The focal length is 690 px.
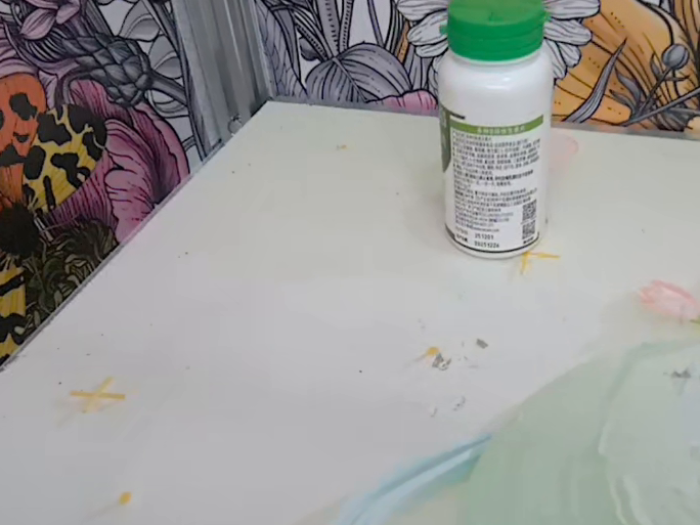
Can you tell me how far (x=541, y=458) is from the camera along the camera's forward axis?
0.24 meters

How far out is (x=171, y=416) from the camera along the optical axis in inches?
11.04

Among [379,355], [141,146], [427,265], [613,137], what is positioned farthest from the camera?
[141,146]

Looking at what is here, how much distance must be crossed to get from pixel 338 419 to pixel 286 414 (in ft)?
0.07

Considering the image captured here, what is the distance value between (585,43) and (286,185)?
7.91 inches

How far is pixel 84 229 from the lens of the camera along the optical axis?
41.4 centimetres

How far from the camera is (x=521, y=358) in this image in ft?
0.90

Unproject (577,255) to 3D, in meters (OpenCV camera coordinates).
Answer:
(0.110, -0.003, 0.320)

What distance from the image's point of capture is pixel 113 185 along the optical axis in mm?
432

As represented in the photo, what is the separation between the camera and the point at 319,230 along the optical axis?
14.25 inches

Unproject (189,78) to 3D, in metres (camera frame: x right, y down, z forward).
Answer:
(-0.102, -0.114, 0.483)

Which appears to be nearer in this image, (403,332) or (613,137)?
(403,332)

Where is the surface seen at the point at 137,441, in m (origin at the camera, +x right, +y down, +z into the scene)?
(-0.078, 0.064, 0.274)

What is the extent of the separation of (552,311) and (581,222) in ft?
0.21

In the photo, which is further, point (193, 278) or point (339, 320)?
point (193, 278)

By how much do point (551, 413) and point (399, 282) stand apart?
0.10 metres

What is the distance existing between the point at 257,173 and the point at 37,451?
18.9 cm

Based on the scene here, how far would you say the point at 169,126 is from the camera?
0.47 metres

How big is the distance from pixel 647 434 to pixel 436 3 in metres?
0.30

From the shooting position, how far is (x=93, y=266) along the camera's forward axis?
423 millimetres

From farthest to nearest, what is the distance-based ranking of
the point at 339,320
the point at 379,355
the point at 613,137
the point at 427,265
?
the point at 613,137, the point at 427,265, the point at 339,320, the point at 379,355

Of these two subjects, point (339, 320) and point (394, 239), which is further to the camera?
point (394, 239)

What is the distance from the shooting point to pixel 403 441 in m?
0.25
